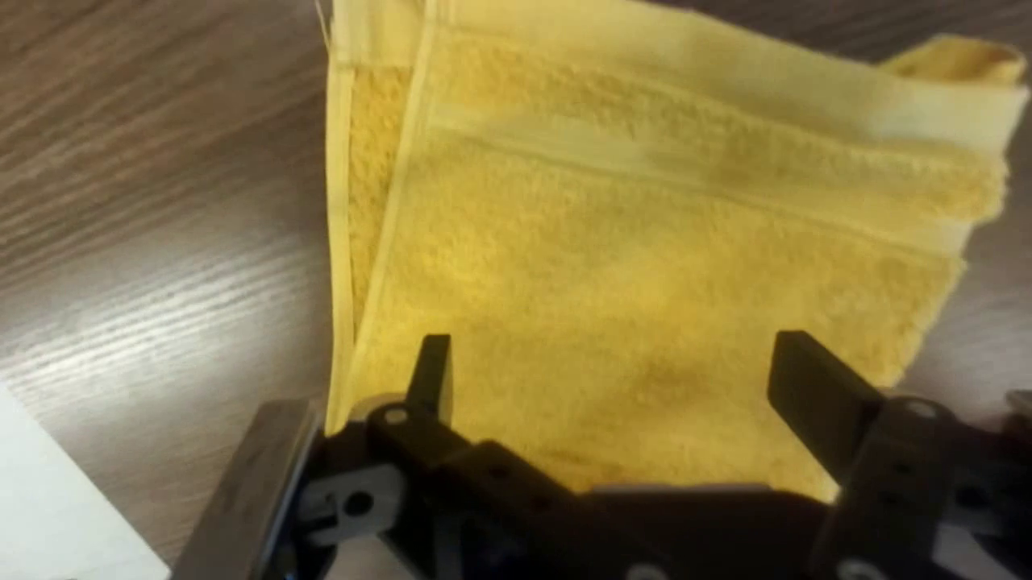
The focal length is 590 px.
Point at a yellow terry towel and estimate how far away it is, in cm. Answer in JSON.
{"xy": [679, 186], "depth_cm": 17.7}
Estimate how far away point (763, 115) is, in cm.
16.7
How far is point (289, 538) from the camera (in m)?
0.090
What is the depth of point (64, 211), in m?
0.213
